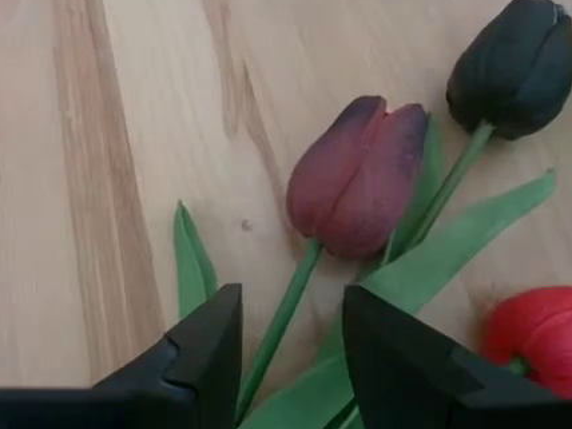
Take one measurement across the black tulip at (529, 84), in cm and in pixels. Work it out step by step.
True span ~ 3.3 cm
Edges: (479, 33), (558, 113)
Apparent span = sqrt((558 - 479)**2 + (113 - 33)**2) = 112 px
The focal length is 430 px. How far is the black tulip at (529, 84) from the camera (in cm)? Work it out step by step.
Distance = focal length * true span / apparent span = 430 * 3.3 / 112 = 12.7 cm
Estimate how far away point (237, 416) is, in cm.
11.8
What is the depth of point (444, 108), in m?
0.150
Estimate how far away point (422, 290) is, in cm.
11.3
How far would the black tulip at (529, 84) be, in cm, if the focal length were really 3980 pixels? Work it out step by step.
Distance = focal length * true span / apparent span = 3980 * 3.3 / 112 = 117.3 cm
